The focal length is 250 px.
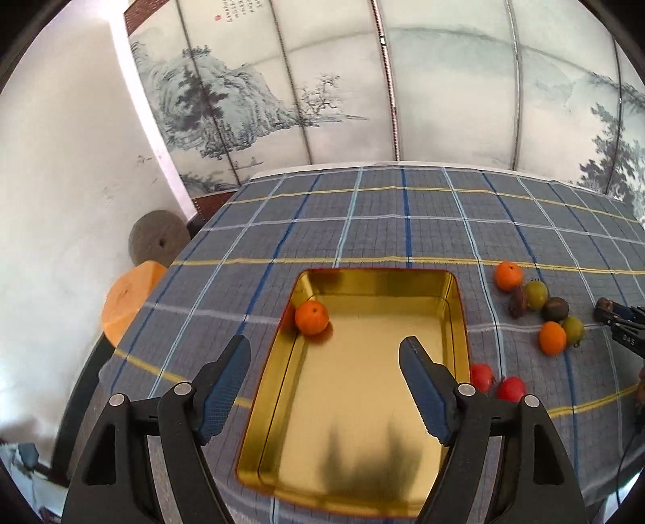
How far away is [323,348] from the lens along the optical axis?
260 mm

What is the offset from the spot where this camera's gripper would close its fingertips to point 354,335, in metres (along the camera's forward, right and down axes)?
(0.133, 0.035, 0.034)

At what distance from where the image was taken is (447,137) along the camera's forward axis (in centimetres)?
73.0

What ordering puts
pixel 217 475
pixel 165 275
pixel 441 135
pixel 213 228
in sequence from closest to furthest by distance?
pixel 217 475 → pixel 165 275 → pixel 213 228 → pixel 441 135

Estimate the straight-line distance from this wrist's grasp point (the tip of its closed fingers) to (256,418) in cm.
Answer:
12.0

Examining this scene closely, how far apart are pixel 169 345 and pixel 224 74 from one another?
1.265 metres

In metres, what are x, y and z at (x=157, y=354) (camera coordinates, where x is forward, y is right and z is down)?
(0.292, -0.244, 0.119)

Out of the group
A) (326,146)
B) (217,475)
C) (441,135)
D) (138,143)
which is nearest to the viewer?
(217,475)

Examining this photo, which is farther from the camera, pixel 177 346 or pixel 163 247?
pixel 163 247

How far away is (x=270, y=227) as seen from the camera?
1.484ft

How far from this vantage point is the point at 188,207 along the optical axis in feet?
5.238

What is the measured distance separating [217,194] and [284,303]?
1442 millimetres

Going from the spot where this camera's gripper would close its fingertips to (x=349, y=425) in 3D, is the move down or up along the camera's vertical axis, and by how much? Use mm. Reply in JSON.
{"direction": "down", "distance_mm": 106}

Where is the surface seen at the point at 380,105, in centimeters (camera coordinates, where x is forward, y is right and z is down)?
(74.5, 21.2, -62.0)

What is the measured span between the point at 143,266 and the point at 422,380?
1018mm

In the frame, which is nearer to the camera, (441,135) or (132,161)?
(441,135)

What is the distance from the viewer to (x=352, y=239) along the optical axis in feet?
1.247

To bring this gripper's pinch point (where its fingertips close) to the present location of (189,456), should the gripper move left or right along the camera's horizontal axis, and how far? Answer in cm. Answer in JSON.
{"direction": "left", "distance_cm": 3.4}

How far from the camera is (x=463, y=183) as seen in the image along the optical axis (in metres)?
0.450

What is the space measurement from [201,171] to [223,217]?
112.7 centimetres

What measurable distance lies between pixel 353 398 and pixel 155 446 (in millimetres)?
255

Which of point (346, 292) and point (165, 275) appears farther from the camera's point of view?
point (165, 275)

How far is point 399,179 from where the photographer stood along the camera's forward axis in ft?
1.629

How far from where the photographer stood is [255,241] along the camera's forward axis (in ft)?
1.407

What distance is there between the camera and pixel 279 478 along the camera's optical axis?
0.167 m

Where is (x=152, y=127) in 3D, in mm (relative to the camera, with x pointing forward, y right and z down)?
(1127, -1115, -957)

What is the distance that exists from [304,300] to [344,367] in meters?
0.093
